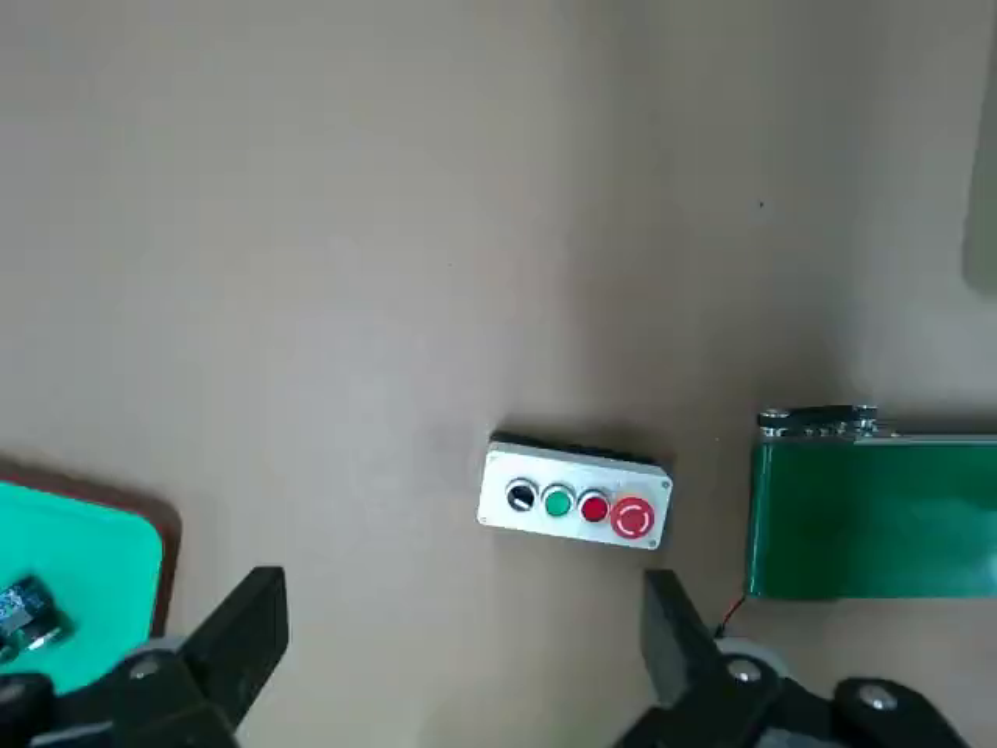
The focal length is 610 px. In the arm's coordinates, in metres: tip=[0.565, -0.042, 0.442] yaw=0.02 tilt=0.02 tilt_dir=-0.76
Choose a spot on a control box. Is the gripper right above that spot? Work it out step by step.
Control box: at (575, 502)
Where the gripper would land: (492, 369)
Gap right in the image ≈ 0.075 m
Gap up in the image ≈ -0.112 m
Image right, in the arm's axes = (cos(yaw), sin(yaw)) = (cos(0.02), sin(0.02)) = (1.000, 0.020)
Image up, in the arm's axes = (-sin(yaw), cos(yaw)) = (-0.020, 1.000)
Move = gap right * image right + gap up * image up = 0.075 * (1.000, 0.020) + (-0.112) * (-0.020, 1.000) = (0.077, -0.111) m
Goal = tip + move = (0.565, -0.042) + (0.077, -0.111) = (0.642, -0.153) m
Length of the move = sqrt(0.077^2 + (-0.111)^2) = 0.135 m
Lined up (within 0.02 m)? 0.135 >= 0.02, so no
